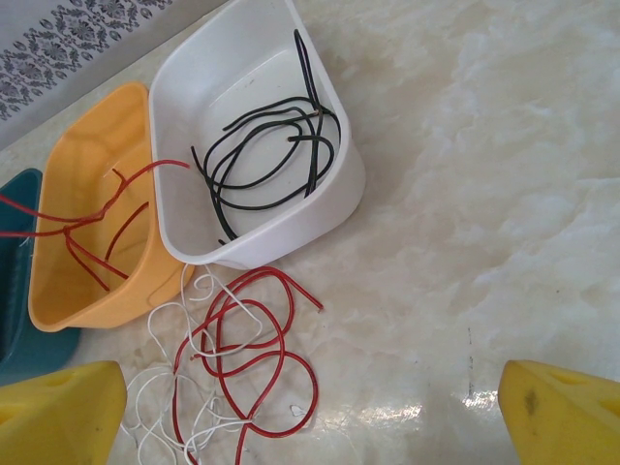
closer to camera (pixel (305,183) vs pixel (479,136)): pixel (479,136)
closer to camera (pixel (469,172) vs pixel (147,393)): pixel (469,172)
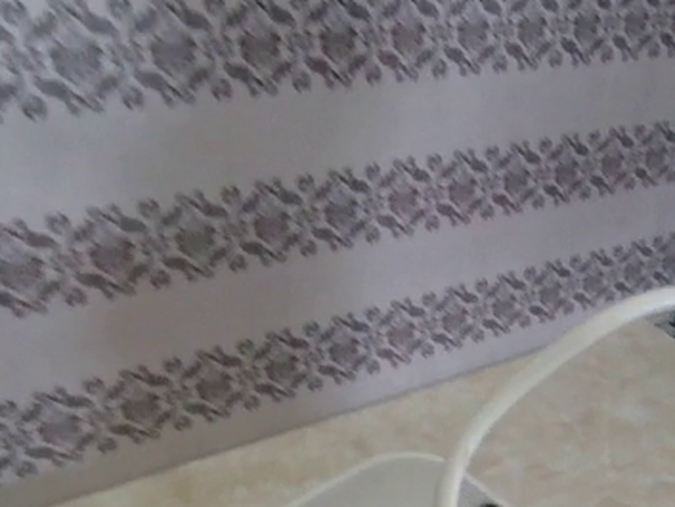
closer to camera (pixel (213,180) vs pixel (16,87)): pixel (16,87)
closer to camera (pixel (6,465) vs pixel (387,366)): pixel (6,465)
